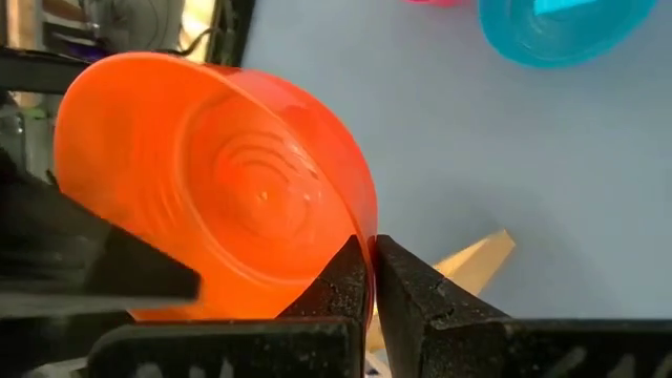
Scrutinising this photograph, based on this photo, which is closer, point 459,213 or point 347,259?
point 347,259

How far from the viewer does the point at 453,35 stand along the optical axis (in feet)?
1.133

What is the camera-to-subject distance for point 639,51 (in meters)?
0.262

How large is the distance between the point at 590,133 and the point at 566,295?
148mm

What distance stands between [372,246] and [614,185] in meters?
0.291

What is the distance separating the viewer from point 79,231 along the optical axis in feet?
0.376

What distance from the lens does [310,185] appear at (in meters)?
0.135

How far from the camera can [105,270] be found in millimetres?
113

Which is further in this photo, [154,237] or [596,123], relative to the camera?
[596,123]

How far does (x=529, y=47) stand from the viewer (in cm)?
28.6

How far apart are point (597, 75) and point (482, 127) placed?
9.9 centimetres

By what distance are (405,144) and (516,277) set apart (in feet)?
0.594

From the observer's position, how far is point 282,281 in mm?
148

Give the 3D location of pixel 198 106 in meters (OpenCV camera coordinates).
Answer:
(-0.053, -0.033, 0.128)

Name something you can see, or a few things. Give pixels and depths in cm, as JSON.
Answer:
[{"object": "red bowl", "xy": [226, 189], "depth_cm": 14.6}]

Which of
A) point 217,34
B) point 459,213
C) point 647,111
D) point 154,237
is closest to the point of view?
point 154,237

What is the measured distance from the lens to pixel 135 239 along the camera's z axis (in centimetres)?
12.3

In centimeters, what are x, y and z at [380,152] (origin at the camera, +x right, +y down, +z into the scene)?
(5.1, -4.8, 41.4)
